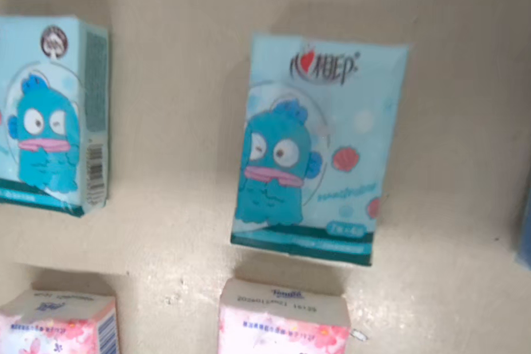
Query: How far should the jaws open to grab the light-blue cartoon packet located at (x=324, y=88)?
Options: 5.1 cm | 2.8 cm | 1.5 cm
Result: 5.1 cm
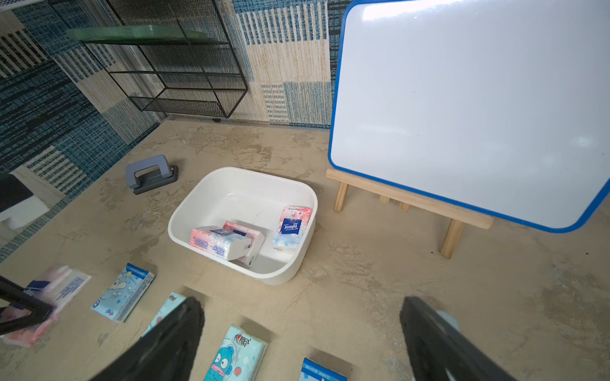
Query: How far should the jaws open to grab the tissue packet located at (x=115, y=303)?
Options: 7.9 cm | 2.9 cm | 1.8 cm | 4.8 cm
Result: 4.8 cm
